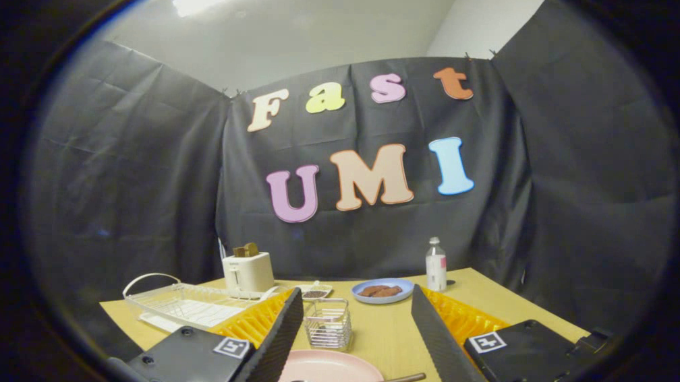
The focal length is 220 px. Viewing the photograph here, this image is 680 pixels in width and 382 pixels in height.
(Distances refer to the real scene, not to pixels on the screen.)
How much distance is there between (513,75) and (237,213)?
1728 mm

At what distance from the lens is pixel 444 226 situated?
86.5cm

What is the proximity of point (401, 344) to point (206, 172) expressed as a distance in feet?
4.098

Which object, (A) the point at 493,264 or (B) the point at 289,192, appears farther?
(B) the point at 289,192

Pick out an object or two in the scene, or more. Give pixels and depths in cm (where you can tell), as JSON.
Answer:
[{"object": "wooden table", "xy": [388, 339], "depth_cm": 32.8}, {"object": "white wire dish rack", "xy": [182, 302]}, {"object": "small dish", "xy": [316, 292], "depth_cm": 66.4}, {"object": "small plastic bottle", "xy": [436, 265], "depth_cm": 55.2}, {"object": "white toaster", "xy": [248, 270], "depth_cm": 64.8}, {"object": "blue plate", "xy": [383, 290], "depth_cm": 60.0}]

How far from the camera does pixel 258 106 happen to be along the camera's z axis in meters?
1.265

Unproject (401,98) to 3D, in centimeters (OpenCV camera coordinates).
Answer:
(31.1, -57.1, 105.0)

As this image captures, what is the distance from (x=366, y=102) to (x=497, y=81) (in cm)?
76.6

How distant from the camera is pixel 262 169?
1.184 m

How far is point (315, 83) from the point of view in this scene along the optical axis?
121.3 cm

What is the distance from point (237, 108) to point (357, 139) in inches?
33.51

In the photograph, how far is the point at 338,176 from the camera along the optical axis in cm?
107.7

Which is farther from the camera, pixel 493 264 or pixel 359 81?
pixel 359 81

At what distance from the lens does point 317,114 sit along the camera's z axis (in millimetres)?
1165

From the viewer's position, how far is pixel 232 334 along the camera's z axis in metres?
0.069

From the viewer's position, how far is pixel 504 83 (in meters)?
0.807

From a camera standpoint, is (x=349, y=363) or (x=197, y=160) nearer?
(x=349, y=363)

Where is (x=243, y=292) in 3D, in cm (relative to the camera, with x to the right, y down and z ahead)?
(-33.2, 37.7, 61.0)
